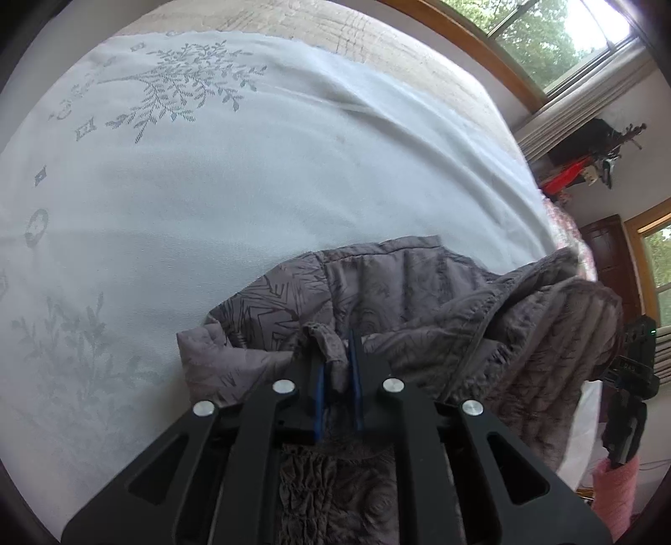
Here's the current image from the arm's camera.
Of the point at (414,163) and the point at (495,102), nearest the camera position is the point at (414,163).
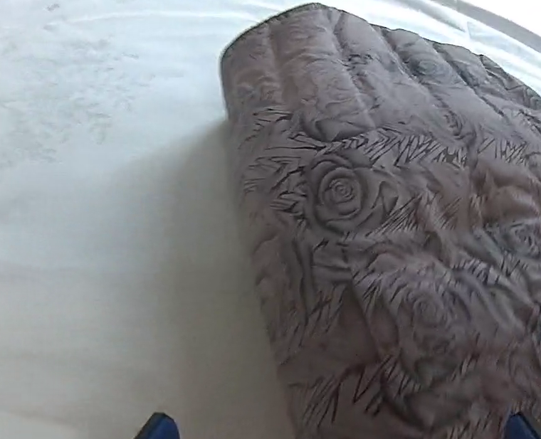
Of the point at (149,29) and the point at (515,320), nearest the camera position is the point at (515,320).
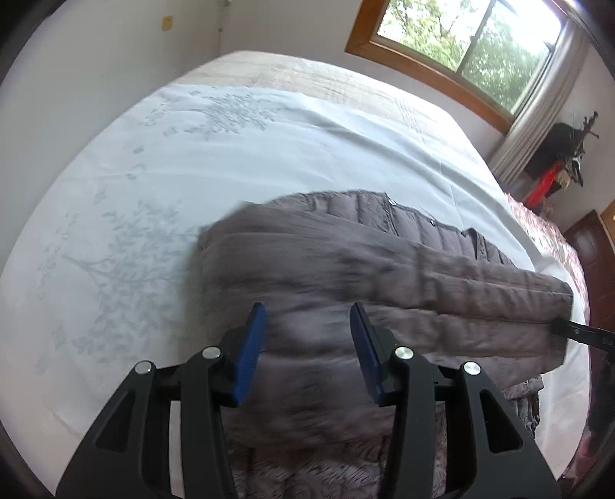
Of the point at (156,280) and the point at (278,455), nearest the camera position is the point at (278,455).
